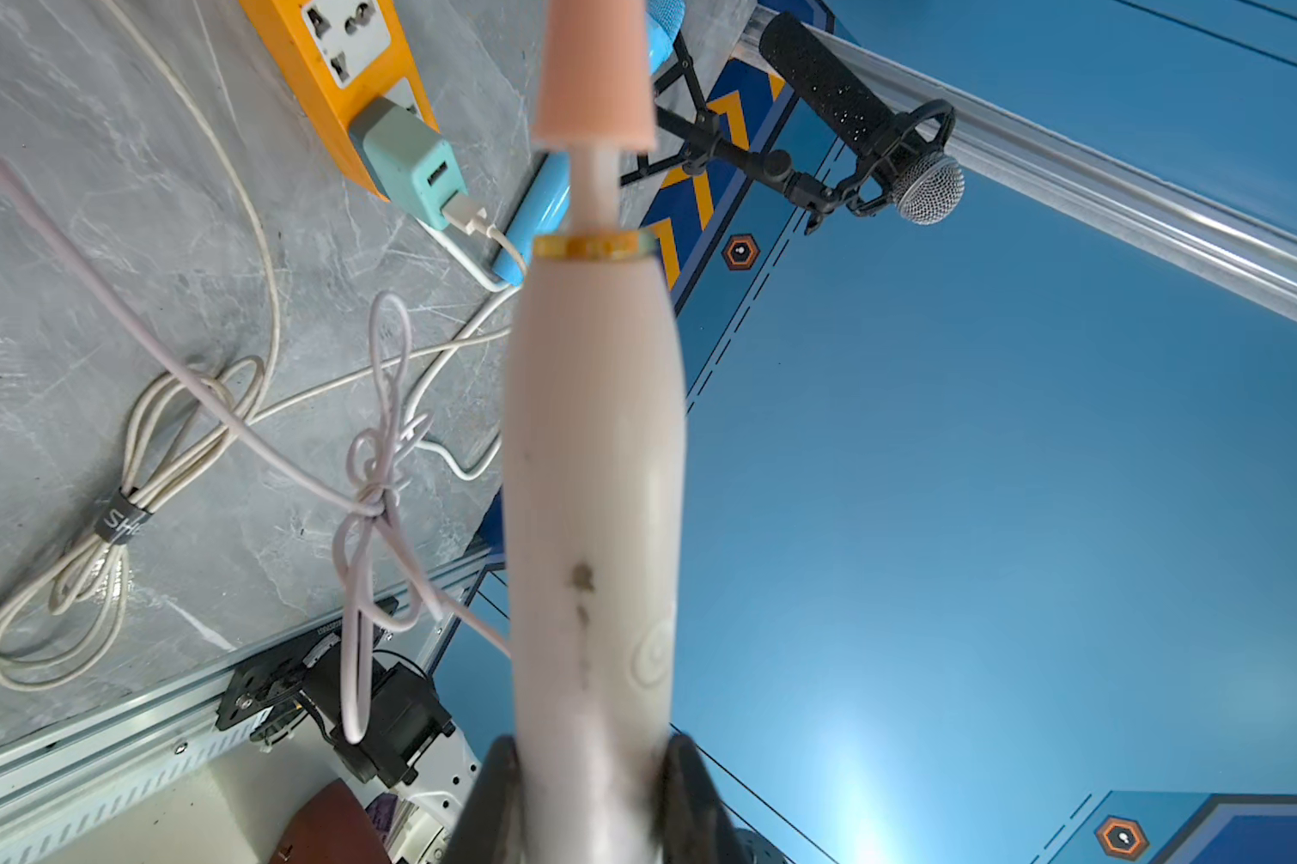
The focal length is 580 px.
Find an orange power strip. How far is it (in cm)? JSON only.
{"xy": [267, 3], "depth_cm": 21.9}
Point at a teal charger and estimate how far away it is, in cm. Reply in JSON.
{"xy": [408, 164], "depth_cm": 25.6}
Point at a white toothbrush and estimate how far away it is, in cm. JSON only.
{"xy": [590, 513], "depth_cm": 6.6}
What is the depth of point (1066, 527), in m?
0.630
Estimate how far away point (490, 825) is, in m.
0.072
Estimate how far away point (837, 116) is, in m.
0.505
